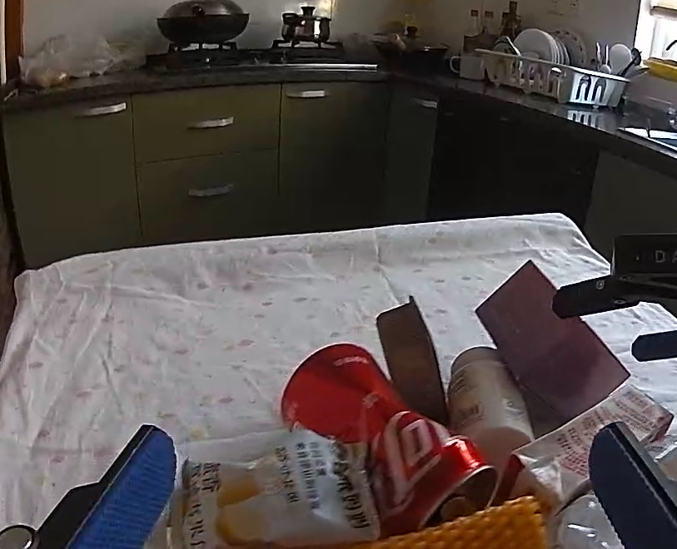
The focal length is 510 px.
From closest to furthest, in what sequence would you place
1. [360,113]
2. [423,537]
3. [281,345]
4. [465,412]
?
[423,537], [465,412], [281,345], [360,113]

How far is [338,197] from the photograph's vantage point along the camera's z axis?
5.749 feet

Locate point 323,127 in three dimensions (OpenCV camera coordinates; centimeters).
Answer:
(-5.3, -48.1, 162.9)

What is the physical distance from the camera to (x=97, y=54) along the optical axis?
57.52 inches

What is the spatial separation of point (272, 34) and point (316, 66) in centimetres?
46.2

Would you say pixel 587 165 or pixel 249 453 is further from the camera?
pixel 587 165

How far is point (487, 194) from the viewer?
1352 millimetres

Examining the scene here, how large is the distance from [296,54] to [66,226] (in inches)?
37.34

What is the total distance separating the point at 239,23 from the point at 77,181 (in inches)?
29.07

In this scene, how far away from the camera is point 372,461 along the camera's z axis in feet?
0.70

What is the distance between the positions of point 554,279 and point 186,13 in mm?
1445

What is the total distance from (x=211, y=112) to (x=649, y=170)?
1.19 m

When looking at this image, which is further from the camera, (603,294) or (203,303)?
(203,303)

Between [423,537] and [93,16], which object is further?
[93,16]

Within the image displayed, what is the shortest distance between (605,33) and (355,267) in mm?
1494

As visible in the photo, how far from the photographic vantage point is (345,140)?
1.68 m

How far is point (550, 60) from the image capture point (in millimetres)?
1454

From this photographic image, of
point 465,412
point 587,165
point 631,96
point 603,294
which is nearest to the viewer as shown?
point 603,294

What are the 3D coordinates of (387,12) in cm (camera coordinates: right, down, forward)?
(20.1, -116.5, 205.8)

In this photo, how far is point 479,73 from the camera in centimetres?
160.4

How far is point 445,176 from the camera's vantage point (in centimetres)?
149.2

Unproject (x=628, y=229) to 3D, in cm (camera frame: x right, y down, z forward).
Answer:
(61.2, -10.1, 96.0)

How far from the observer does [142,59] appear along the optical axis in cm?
164.2
